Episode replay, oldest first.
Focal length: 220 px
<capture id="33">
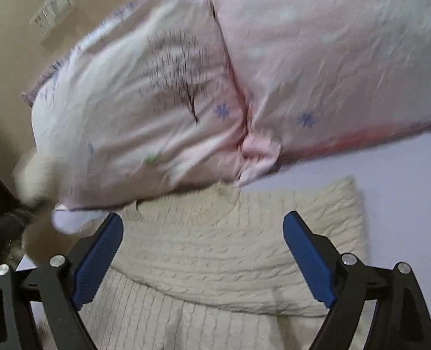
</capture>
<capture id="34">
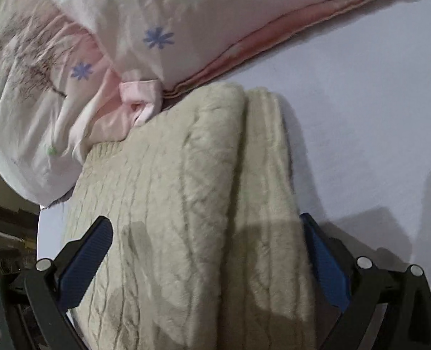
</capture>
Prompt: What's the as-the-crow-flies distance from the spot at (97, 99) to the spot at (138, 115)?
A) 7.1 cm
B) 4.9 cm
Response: A)

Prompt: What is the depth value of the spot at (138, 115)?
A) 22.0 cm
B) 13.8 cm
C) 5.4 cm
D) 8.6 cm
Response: A)

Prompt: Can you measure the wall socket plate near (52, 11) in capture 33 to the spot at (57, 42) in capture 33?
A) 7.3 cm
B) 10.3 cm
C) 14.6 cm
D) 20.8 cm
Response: B)

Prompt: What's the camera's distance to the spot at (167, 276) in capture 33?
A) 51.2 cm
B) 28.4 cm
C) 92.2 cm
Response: B)

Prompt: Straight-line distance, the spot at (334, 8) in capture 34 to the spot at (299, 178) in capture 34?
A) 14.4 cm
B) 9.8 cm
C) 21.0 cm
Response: A)

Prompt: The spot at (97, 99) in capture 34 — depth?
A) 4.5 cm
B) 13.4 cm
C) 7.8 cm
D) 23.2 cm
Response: D)

